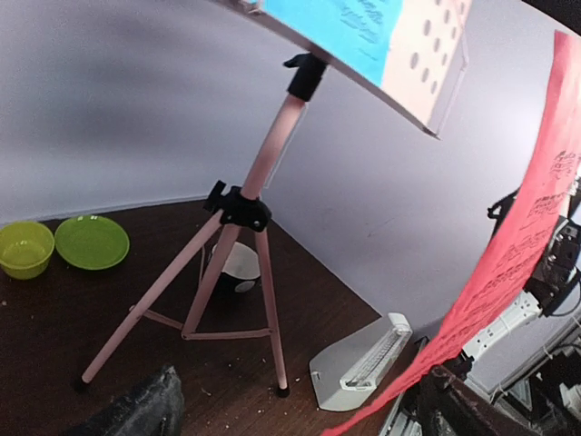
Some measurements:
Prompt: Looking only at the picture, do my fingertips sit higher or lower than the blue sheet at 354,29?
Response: Lower.

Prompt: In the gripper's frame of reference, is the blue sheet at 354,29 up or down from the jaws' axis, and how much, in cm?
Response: Up: 13.8 cm.

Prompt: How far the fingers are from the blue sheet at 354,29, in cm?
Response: Approx. 21.5 cm.

